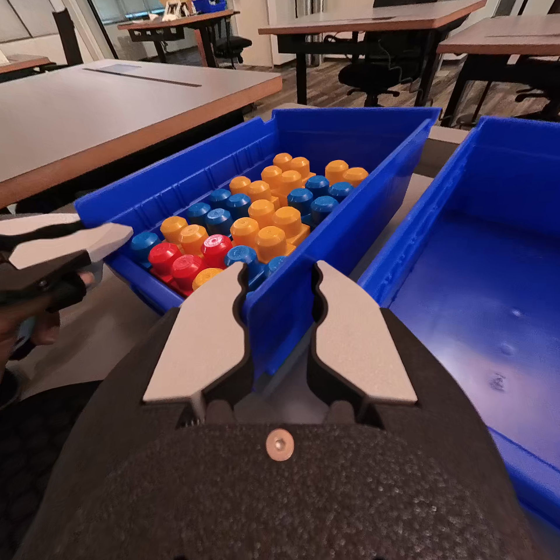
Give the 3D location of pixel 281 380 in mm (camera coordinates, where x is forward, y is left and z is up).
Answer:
(197, -1, -84)

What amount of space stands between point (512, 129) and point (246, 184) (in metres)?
0.276

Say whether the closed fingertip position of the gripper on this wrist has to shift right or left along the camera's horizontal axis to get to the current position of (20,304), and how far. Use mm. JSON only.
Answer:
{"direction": "left", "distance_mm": 184}

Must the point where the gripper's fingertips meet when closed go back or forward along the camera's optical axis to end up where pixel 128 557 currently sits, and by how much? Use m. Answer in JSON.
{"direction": "back", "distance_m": 0.107}

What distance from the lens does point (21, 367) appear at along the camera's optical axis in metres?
0.226

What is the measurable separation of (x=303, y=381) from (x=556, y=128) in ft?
1.063

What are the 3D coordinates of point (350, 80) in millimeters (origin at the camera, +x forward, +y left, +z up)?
(1821, -548, 1547)

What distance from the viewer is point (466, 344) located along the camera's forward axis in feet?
0.659

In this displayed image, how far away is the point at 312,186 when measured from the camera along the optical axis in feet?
0.848

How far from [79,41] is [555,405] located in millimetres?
8190

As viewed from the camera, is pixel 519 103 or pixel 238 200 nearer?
pixel 238 200

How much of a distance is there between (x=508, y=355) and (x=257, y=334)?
8.32 inches

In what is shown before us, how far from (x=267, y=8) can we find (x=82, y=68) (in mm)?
4437

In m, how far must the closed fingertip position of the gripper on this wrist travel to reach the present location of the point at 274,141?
0.277

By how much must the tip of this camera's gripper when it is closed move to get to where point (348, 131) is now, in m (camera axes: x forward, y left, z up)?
(0.141, -0.083, 0.172)

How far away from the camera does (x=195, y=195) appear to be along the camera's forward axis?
27.7cm

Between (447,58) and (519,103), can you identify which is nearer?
(519,103)

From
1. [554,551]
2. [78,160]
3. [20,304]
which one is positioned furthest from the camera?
[78,160]

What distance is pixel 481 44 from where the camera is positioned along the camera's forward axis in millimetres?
1045

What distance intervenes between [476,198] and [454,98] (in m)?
1.756

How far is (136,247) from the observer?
8.73 inches

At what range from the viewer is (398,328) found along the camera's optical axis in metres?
0.083

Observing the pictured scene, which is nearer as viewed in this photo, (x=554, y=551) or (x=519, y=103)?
(x=554, y=551)

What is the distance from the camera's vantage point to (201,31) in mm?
2396

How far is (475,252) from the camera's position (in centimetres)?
26.2

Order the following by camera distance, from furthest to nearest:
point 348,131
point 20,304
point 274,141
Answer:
point 274,141, point 348,131, point 20,304

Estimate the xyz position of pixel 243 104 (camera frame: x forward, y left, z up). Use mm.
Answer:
(577, 89, 431)
